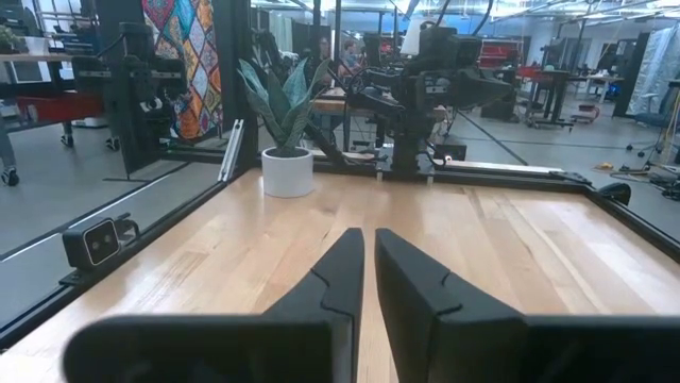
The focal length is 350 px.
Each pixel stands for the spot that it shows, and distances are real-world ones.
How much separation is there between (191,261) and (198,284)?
5.3cm

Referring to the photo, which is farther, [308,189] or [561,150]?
[561,150]

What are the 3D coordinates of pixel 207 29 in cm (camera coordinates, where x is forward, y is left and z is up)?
(377.1, 144.9, 174.4)

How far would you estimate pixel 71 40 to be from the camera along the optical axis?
311.5 cm

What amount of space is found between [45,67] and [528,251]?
4187mm

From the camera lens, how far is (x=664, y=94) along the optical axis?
4.01 m

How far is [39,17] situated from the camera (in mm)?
3082

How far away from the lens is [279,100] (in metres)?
0.60

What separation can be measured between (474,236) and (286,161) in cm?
33.1

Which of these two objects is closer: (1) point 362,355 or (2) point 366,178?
(1) point 362,355

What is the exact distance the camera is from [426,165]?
77.0 cm

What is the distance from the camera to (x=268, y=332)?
3.4 centimetres

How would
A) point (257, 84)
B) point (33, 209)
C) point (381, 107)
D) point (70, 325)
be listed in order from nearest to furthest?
point (70, 325), point (257, 84), point (381, 107), point (33, 209)

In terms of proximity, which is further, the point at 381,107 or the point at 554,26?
the point at 554,26

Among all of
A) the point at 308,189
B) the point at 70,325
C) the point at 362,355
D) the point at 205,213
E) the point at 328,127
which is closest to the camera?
the point at 362,355

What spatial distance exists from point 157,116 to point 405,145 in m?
0.60

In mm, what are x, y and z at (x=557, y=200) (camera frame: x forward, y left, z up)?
(661, -420, -24)

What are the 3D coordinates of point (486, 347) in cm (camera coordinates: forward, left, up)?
(4.6, -2.0, -2.1)

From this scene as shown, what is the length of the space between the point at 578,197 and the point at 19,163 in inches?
163.96

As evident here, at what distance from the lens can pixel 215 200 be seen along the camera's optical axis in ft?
2.02

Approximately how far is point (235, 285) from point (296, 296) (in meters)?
0.35

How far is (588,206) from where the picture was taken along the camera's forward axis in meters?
0.64

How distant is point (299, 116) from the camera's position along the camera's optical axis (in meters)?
0.60
